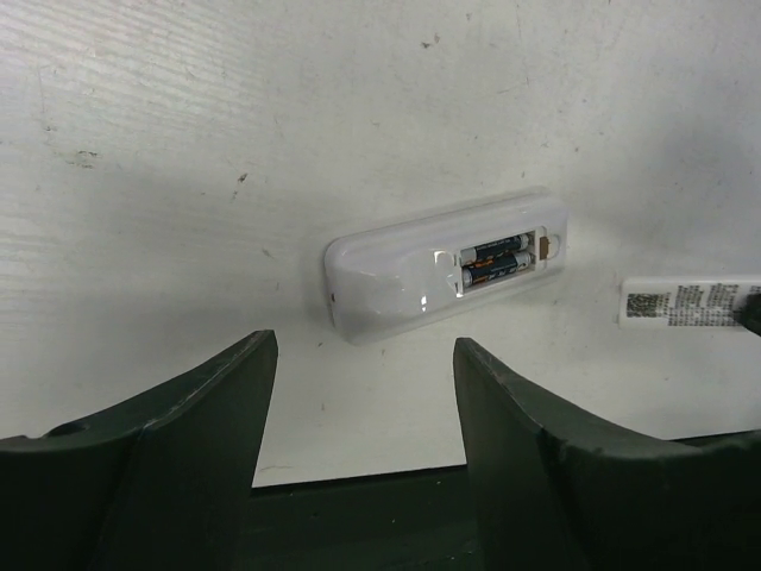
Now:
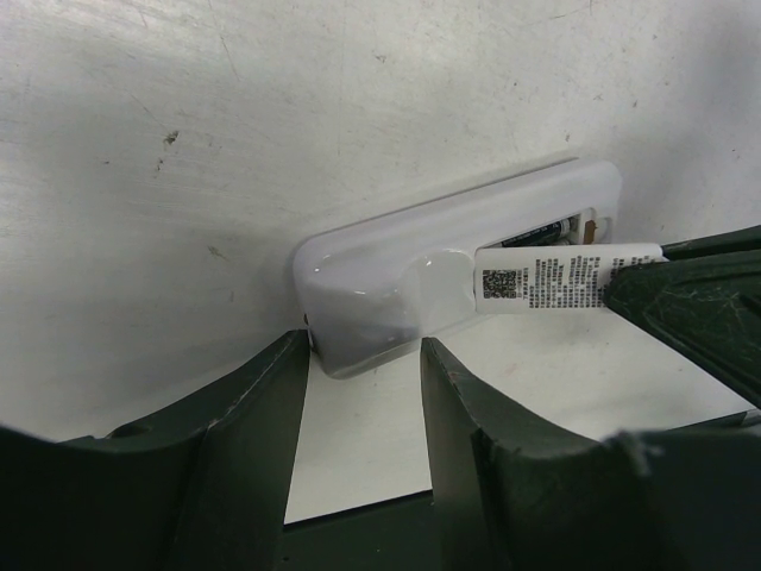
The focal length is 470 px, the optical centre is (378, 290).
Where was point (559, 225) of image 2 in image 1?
[519, 238]
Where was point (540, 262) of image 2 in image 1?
moved
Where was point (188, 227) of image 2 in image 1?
[250, 236]
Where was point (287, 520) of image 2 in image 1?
[316, 477]
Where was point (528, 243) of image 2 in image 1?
[495, 250]
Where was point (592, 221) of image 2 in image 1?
[545, 237]
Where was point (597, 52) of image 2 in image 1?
[538, 113]
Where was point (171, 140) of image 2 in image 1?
[242, 180]
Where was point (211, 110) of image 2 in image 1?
[267, 160]
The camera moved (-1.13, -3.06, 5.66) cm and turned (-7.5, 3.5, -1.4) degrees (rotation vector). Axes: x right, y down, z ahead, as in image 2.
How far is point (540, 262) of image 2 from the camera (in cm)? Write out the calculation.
Same point in image 1: it moved, so can't triangulate
Depth by eye ≈ 15.0 cm
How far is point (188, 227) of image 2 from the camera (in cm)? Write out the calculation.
Same point in image 1: (250, 236)
Lens distortion: small
Without the rotation = (250, 236) rotated by (7.5, -3.5, 1.4) degrees = (217, 167)
Parallax in y = 167 − 227 = -60 px
Pixels from centre = 167 − 290 = -123 px
Depth = (focal length × move down − pixels from centre × move ahead) ÷ parallax = (470 × (-3.06) − (-123) × 5.66) ÷ (-60) = (-1438.2 − (-696.18)) ÷ (-60) = -742.02 ÷ (-60) = 12.4 cm
